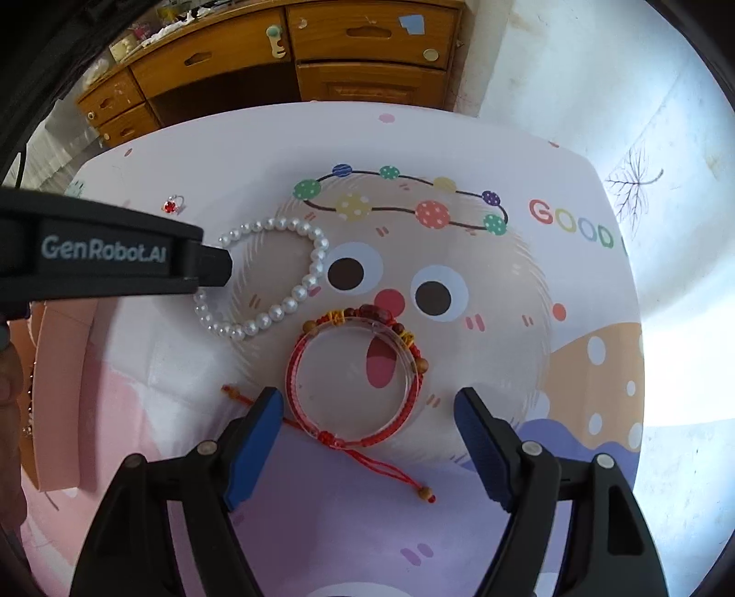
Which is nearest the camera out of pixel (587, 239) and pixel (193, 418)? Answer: pixel (193, 418)
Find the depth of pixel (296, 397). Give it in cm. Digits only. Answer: 12.2
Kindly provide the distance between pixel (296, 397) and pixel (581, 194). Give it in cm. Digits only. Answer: 24.8
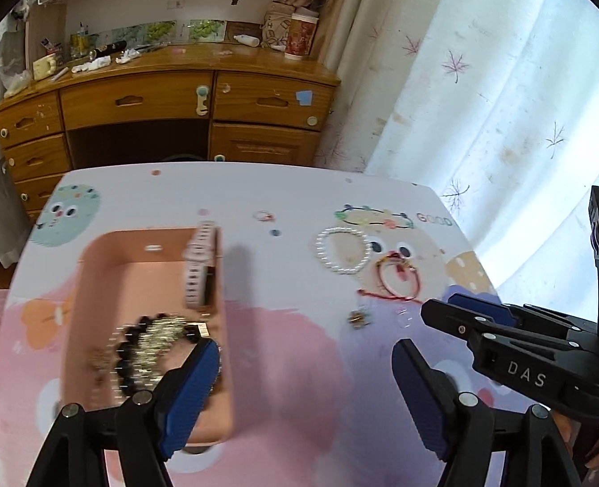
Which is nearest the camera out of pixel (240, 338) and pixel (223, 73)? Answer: pixel (240, 338)
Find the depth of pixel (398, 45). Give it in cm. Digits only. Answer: 44.8
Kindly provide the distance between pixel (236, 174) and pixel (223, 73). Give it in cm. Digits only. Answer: 44.2
